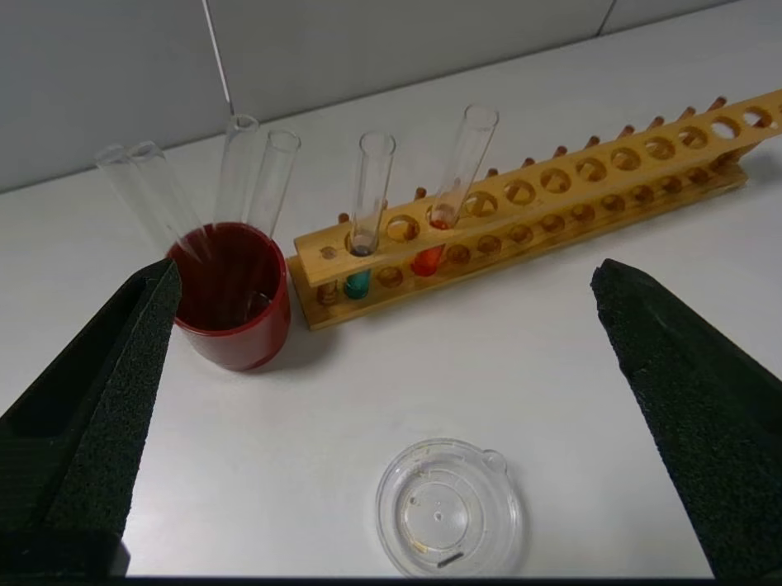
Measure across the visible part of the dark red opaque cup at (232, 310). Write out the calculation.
True size ≈ 10.6 cm
Opposite edges: (222, 222), (239, 370)
Apparent size = √((239 - 222)² + (370 - 222)²) = 149 px
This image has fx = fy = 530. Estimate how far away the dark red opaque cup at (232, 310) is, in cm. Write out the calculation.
Depth = focal length · true size / apparent size = 530 · 10.6 / 149 = 37.7 cm
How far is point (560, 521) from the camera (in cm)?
36.0
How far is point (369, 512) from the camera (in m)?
0.363
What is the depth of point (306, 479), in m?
0.373
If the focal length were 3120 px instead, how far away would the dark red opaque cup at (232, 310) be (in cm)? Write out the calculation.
Depth = focal length · true size / apparent size = 3120 · 10.6 / 149 = 222.0 cm
